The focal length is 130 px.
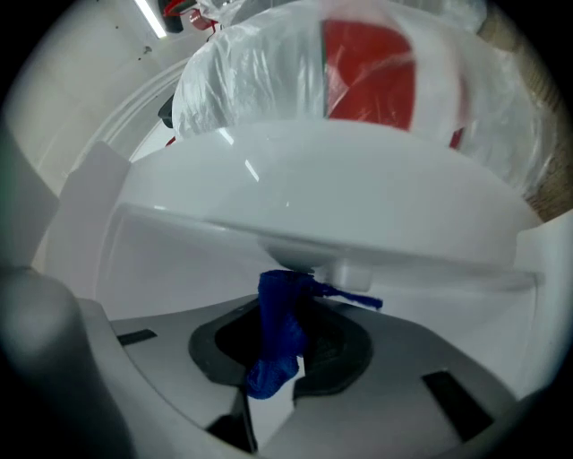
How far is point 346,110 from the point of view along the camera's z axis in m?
0.06

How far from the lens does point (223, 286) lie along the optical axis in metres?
0.19

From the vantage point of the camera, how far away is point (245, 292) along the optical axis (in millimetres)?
181

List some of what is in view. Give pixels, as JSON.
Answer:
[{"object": "cloth", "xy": [279, 332]}, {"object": "white inner wall", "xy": [178, 261]}]

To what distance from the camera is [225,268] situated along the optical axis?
19.5cm

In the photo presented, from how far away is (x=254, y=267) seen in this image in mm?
192

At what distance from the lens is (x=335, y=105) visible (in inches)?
2.45

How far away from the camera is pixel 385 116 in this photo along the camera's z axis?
0.06m

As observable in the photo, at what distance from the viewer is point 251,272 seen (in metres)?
0.19
